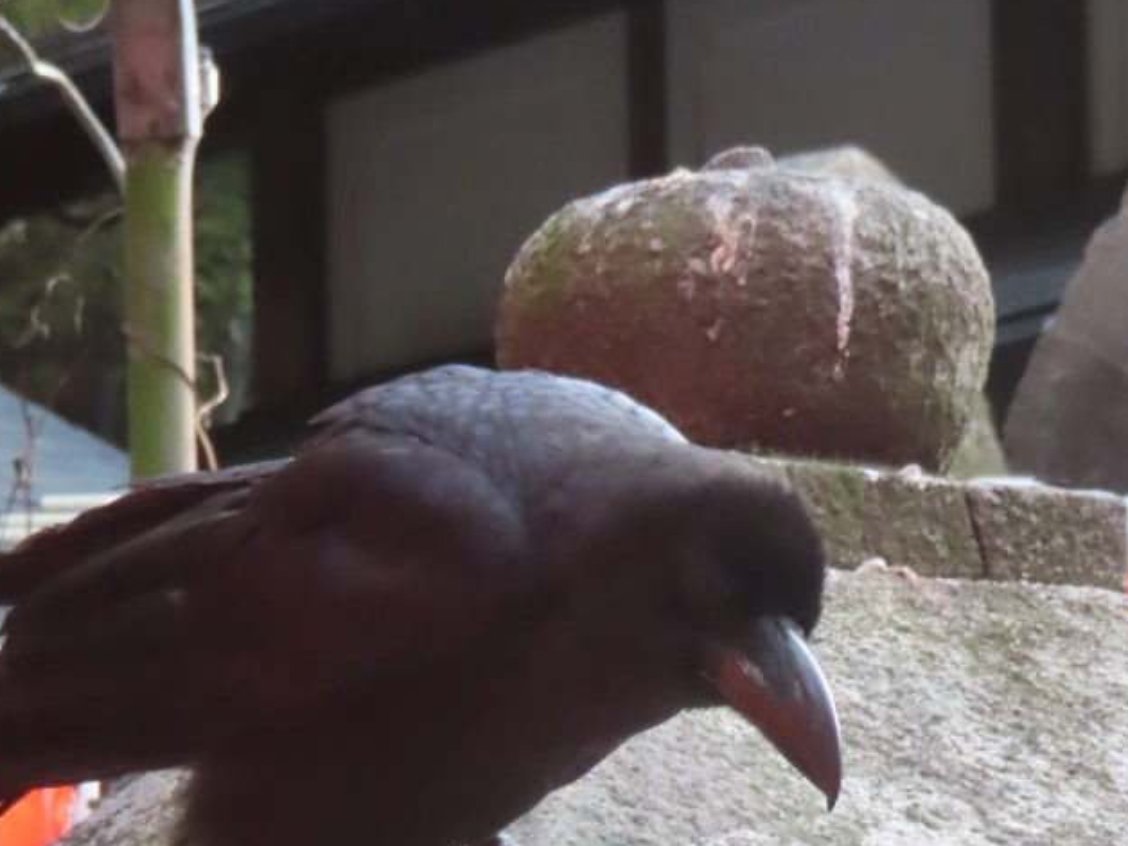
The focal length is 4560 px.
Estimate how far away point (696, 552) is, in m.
1.85
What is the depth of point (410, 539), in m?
1.87
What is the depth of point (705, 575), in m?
1.85
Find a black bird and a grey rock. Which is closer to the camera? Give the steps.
Black bird: at (379, 656), depth ≈ 186.4 cm
Grey rock: at (767, 306), depth ≈ 214.3 cm
Compare the depths: 186.4 < 214.3
Answer: black bird
